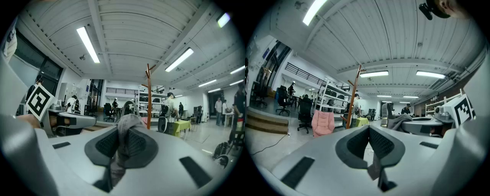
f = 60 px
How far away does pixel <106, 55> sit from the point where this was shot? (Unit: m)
In camera coordinates, pixel <106, 55> has a depth of 1.61 metres.
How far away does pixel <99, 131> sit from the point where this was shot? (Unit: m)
In camera coordinates, pixel <99, 131> has a depth of 0.07 metres.
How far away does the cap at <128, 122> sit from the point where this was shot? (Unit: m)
In camera coordinates, the cap at <128, 122> has a depth of 0.09 metres.
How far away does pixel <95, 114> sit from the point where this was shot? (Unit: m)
In camera coordinates, pixel <95, 114> has a depth of 3.51 metres.
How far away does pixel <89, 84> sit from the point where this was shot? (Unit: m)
In camera coordinates, pixel <89, 84> has a depth of 3.87 metres.
